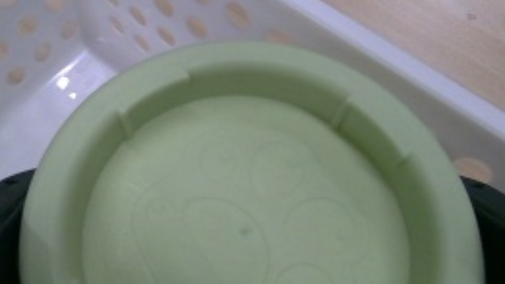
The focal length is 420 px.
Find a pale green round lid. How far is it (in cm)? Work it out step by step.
Location: (250, 246)
Edges: (24, 216), (473, 216)
Size in pixels = 473 − 24 = 449 px
Physical size ≈ 7.6 cm
Distance = focal length × physical size ÷ size in pixels = 420 × 7.6 ÷ 449 = 7.1 cm
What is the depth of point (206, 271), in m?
0.073
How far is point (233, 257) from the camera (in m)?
0.075
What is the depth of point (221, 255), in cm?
7.5
